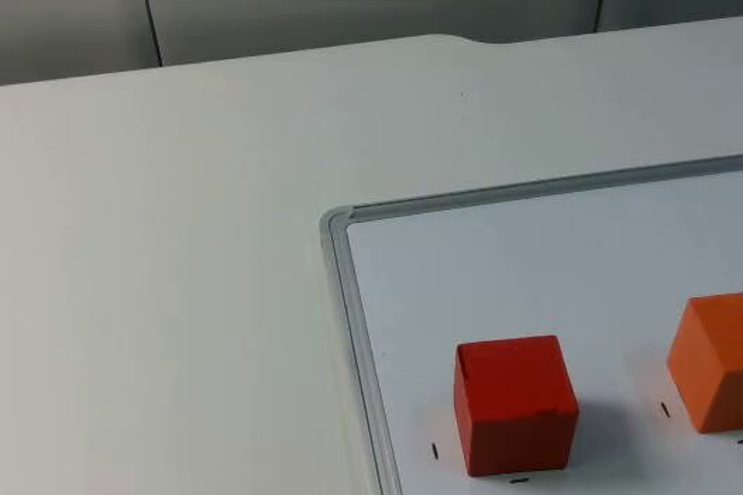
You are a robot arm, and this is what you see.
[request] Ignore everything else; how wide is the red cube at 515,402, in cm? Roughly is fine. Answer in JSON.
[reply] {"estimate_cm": 6}
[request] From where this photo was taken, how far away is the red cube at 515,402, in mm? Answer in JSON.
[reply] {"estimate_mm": 412}
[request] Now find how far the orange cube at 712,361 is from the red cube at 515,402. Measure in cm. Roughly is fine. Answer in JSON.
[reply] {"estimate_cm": 10}
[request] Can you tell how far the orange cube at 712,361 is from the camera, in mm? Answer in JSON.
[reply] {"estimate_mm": 427}
